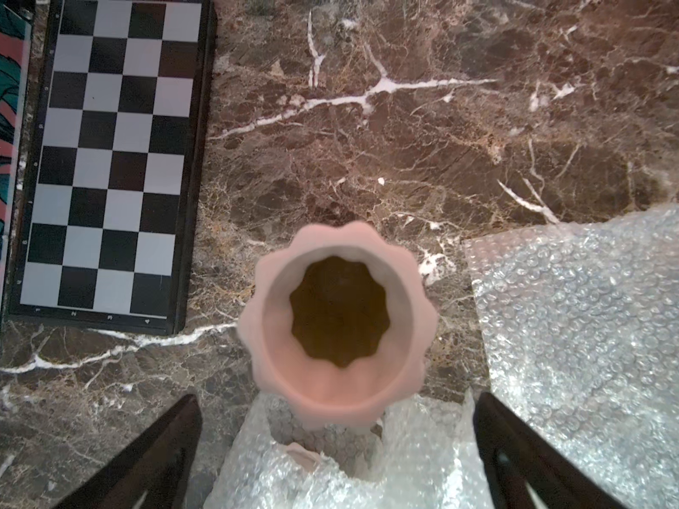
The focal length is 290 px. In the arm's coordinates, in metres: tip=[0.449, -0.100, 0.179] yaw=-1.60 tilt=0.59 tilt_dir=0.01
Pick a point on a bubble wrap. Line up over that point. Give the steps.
Bubble wrap: pixel (613, 306)
Spot straight below the gripper: (341, 330)
Offset right in the picture ≈ 0.234 m
Offset up in the picture ≈ 0.020 m
Picture right, in the arm's axes = (cos(yaw), sin(yaw)) = (cos(-1.60), sin(-1.60)) = (-0.029, -1.000)
Picture up, in the arm's axes = (-sin(yaw), cos(yaw)) = (1.000, -0.029)
Move = offset right × picture right + offset up × picture up = 0.234 × (-0.029, -1.000) + 0.020 × (1.000, -0.029) = (0.013, -0.235) m
Goal = tip + move = (0.449, -0.100) + (0.013, -0.235) = (0.462, -0.335) m
Length of the move = √(0.013² + (-0.235)²) = 0.235 m
Lined up before the move (within 0.02 m)? 0.235 ≥ 0.02, so no
